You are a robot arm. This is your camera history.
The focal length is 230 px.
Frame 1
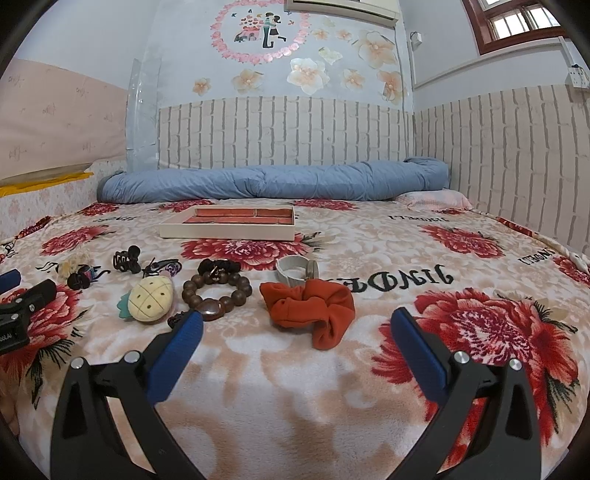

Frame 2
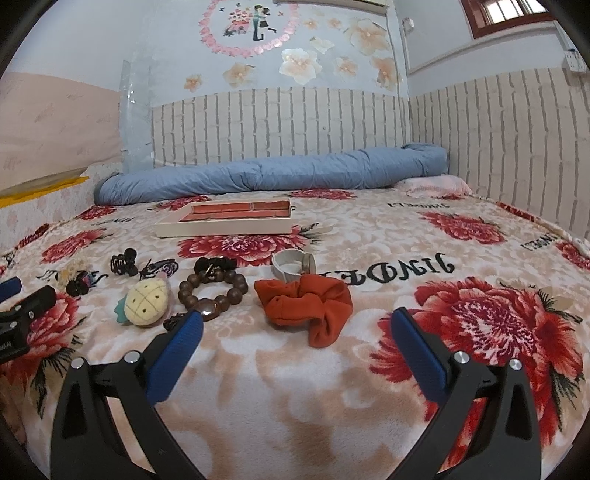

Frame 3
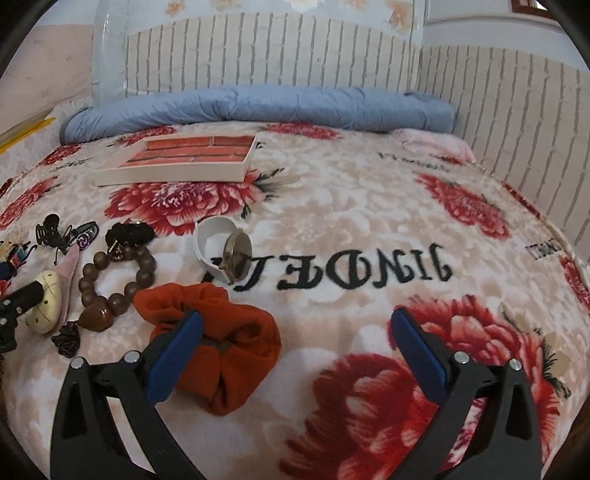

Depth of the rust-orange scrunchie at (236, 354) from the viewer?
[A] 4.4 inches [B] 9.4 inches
[A] 4.4 inches
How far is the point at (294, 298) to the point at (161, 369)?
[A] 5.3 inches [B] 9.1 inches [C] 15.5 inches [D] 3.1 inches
[A] 5.3 inches
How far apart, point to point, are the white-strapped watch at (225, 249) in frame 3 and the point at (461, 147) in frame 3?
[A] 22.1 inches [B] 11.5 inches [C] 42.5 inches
[C] 42.5 inches
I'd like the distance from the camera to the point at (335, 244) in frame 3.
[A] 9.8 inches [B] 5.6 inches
[A] 9.8 inches
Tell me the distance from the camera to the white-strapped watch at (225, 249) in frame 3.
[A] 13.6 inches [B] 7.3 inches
[B] 7.3 inches
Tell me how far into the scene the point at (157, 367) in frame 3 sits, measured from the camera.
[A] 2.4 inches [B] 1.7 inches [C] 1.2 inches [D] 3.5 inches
[A] 2.4 inches
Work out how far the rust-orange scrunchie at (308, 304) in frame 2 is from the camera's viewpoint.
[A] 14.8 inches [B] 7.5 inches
[B] 7.5 inches
